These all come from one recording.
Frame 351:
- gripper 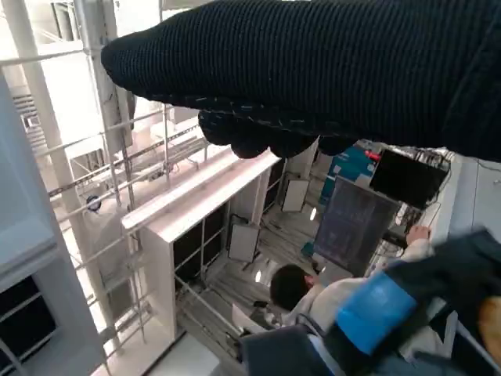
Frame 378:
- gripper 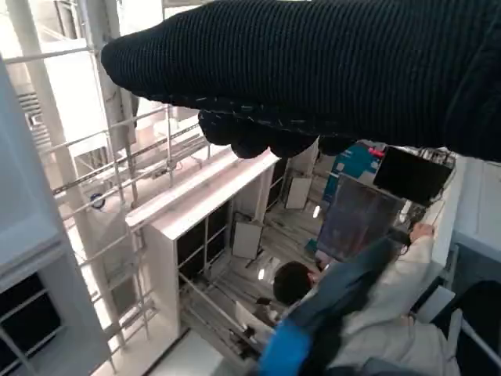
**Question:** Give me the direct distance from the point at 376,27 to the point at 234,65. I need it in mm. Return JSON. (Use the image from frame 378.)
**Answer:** {"answer_mm": 28}

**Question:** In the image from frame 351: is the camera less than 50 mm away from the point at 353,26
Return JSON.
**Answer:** {"answer": false}

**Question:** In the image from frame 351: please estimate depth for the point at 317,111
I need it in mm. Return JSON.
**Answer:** {"answer_mm": 70}

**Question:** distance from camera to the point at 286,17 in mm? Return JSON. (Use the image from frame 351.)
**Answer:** {"answer_mm": 67}

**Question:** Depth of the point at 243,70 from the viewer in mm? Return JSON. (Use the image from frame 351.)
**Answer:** {"answer_mm": 71}

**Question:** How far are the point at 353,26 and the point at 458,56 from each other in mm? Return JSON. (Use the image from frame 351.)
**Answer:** {"answer_mm": 20}

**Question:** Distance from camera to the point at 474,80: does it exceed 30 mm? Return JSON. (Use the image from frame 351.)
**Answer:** {"answer": true}

